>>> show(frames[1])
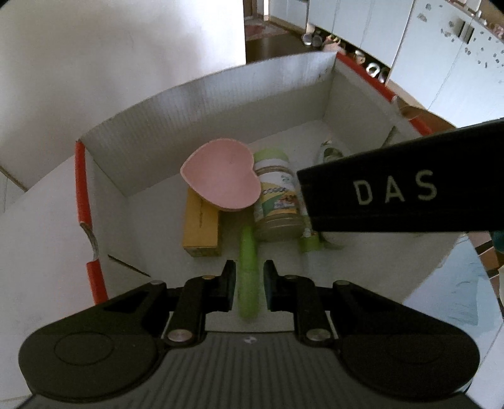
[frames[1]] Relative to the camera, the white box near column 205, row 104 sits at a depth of 0.201 metres.
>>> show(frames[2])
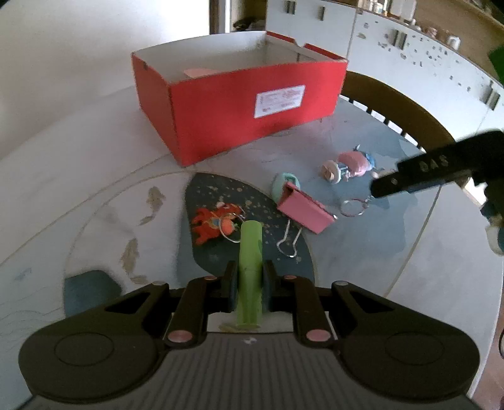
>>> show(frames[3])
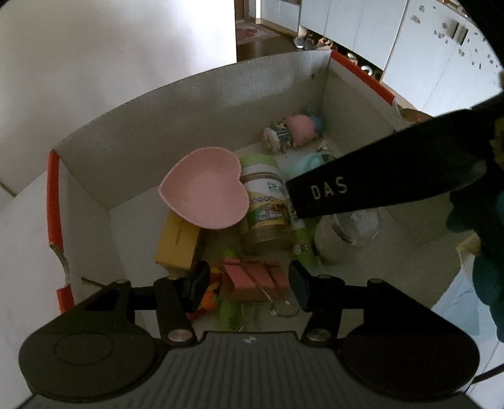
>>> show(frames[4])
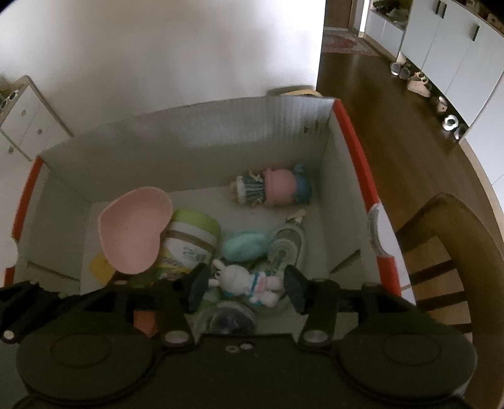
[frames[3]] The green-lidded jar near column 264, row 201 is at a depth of 0.181 metres.
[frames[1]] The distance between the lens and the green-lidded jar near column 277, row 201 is 0.195 metres.
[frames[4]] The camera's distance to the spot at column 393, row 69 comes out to 1.477 metres.
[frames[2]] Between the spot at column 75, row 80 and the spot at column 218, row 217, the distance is 1.075 metres.
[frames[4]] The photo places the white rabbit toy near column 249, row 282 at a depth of 0.171 metres.
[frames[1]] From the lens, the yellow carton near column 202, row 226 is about 0.199 metres away.
